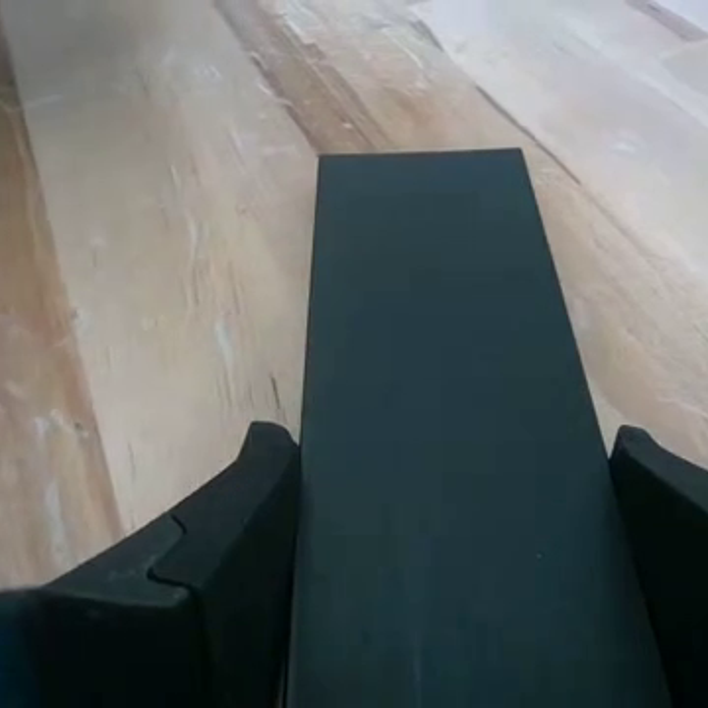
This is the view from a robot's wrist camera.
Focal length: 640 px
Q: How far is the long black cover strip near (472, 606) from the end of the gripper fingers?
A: My estimate: 31 millimeters.
